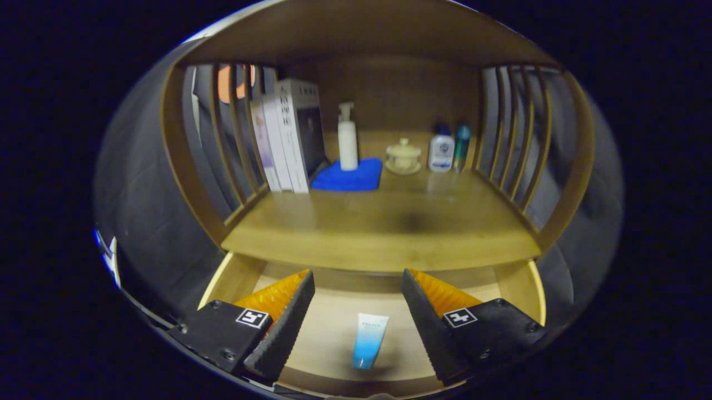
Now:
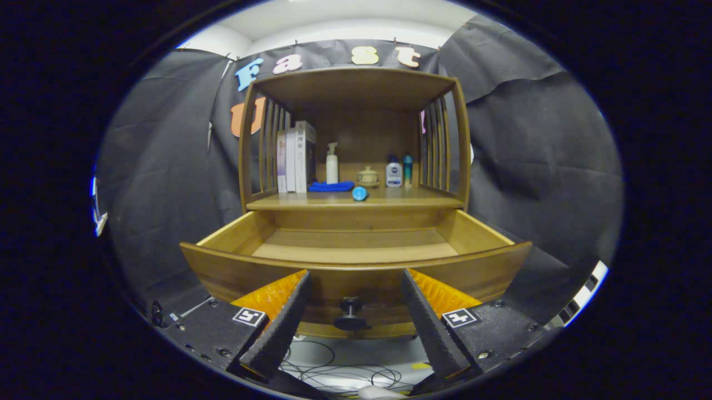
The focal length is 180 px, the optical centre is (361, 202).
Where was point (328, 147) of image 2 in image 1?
[339, 110]
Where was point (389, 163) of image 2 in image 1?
[436, 135]
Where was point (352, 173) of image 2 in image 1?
[379, 145]
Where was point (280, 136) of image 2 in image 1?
[255, 109]
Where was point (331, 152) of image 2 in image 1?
[345, 117]
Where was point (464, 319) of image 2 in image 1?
on the gripper
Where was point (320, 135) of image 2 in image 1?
[325, 92]
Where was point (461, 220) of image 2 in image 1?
[527, 280]
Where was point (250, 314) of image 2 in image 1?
on the gripper
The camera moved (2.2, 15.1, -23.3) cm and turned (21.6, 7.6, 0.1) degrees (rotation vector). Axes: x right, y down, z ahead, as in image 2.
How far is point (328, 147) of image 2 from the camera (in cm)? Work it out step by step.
In image 1: (339, 110)
Lens distortion: too large to triangulate
Estimated depth ≈ 69.8 cm
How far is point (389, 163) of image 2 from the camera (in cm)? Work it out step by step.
In image 1: (436, 135)
Lens distortion: too large to triangulate
Estimated depth ≈ 69.6 cm
